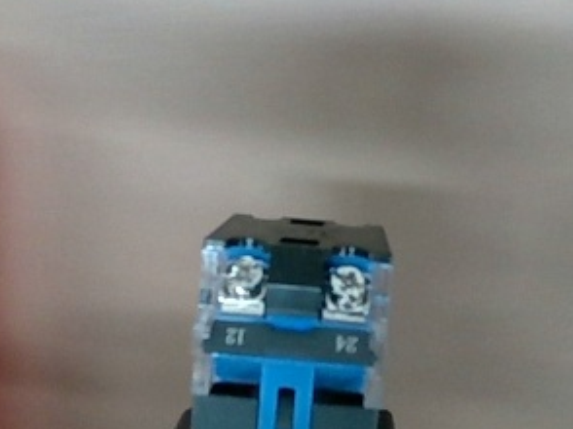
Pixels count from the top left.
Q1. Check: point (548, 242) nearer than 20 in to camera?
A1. Yep

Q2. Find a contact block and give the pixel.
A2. (289, 326)

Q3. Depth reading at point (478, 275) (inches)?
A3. 8.5 in

